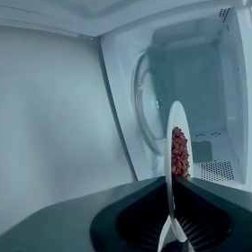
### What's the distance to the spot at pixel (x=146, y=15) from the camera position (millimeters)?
144 millimeters

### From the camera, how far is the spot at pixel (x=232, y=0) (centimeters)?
8.8 centimeters

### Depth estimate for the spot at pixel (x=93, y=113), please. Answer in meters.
0.221 meters

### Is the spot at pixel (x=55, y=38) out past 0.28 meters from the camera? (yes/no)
no

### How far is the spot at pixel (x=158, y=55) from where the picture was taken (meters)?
0.343 meters

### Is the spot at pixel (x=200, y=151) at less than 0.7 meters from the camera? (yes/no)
yes

